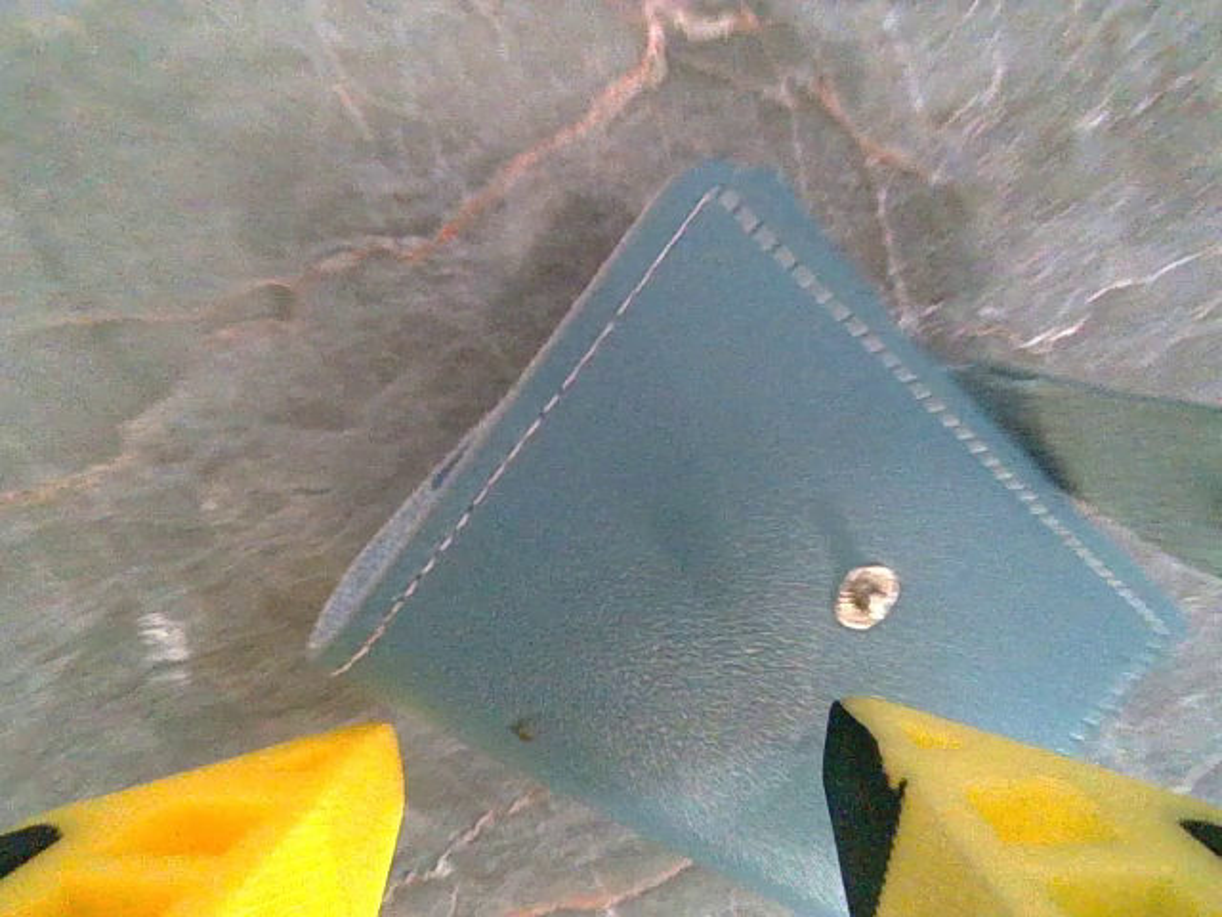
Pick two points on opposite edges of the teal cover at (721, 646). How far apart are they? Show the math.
Actual size ≈ 6.8 cm
Edges: (589, 803), (950, 377)
Size in pixels = √((950 − 589)² + (803 − 377)²) = 558 px
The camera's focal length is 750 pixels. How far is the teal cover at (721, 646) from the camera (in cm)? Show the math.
Depth = focal length × actual size ÷ size in pixels = 750 × 6.8 ÷ 558 = 9.1 cm
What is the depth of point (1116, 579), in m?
0.11
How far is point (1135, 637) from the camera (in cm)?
11.0
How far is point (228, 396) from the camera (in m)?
0.09
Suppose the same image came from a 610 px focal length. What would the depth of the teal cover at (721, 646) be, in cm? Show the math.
Depth = focal length × actual size ÷ size in pixels = 610 × 6.8 ÷ 558 = 7.4 cm
